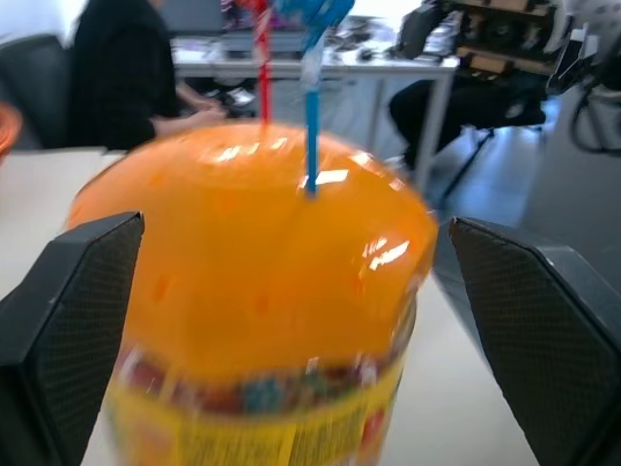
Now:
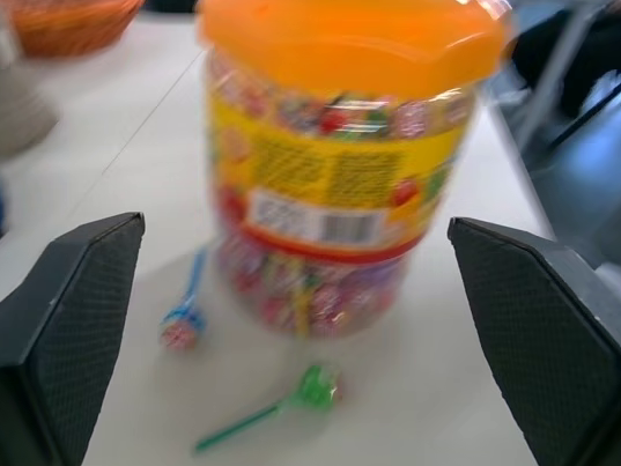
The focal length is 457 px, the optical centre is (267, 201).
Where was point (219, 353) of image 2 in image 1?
out of view
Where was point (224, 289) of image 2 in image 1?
out of view
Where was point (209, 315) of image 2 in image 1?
out of view
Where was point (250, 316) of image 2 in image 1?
out of view
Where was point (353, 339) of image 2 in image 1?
out of view
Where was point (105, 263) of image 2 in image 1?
on the gripper
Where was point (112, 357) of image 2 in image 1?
on the gripper
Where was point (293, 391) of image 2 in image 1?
out of view
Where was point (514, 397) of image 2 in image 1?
on the gripper
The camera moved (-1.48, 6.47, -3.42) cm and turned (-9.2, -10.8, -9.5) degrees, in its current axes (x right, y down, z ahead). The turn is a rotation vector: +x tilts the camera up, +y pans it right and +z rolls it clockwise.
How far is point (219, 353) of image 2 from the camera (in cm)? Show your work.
Same point in image 1: out of view, so can't triangulate
Depth by eye ≈ 25.8 cm
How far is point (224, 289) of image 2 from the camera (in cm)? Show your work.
Same point in image 1: out of view, so can't triangulate
Depth by eye ≈ 29.6 cm
